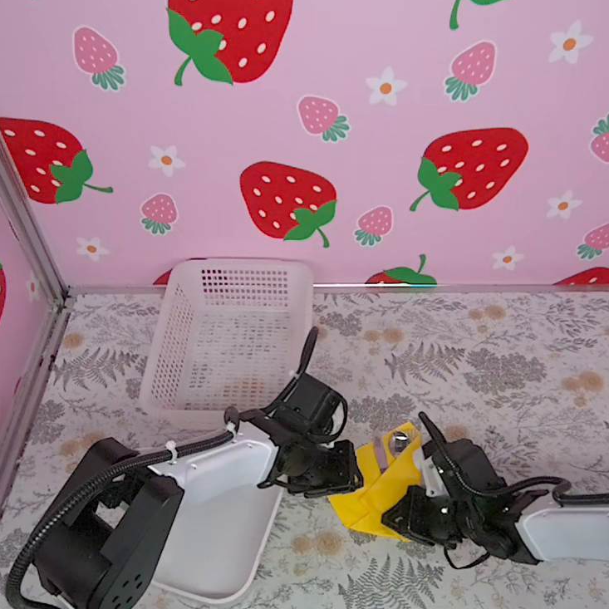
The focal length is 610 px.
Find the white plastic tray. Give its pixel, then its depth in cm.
(218, 557), 91.4 cm
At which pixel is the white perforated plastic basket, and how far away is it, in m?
(228, 332), 1.170 m
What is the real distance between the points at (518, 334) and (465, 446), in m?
0.480
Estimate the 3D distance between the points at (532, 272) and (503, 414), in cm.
36.8
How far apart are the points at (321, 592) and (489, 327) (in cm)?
60.2
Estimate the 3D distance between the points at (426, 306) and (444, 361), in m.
0.141
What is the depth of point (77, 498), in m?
0.441
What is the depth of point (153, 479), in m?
0.501
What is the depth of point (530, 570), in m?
0.878
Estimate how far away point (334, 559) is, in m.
0.890
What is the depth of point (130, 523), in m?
0.491
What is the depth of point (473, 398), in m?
1.078
